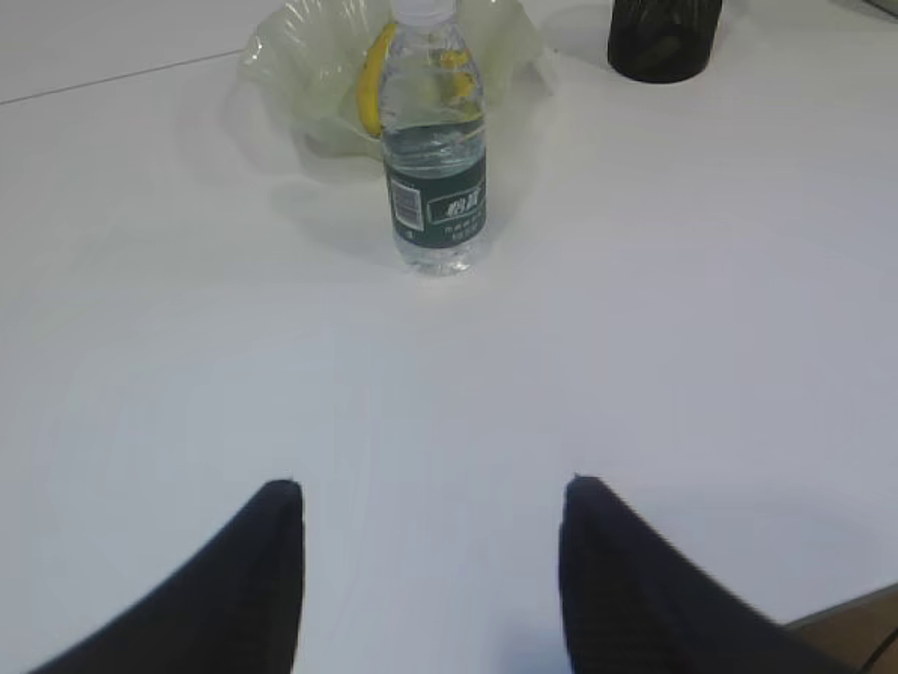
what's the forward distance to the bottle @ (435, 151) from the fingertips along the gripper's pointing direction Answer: 307 millimeters
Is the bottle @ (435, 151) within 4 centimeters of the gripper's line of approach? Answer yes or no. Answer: yes
